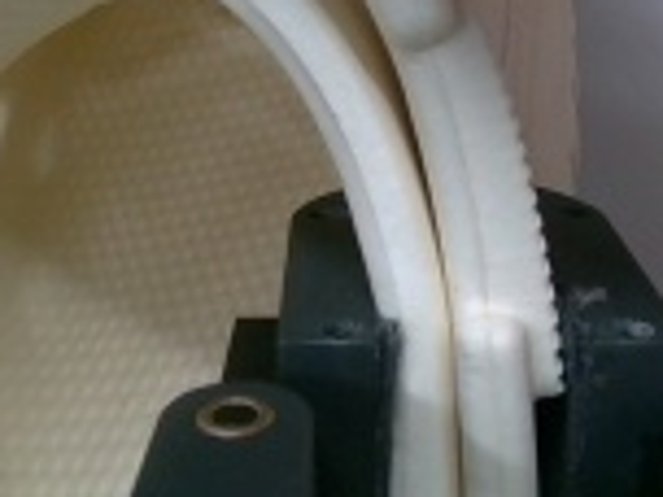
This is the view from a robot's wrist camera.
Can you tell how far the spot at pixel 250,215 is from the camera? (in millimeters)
Maybe 168 mm.

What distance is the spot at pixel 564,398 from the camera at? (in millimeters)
Its depth is about 77 mm.

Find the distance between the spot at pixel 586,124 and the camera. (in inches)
Depth: 8 in.

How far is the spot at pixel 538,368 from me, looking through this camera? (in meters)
I'd say 0.08 m.

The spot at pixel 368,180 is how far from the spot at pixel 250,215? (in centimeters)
It comes to 9 cm.

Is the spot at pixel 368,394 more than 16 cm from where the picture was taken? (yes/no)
no

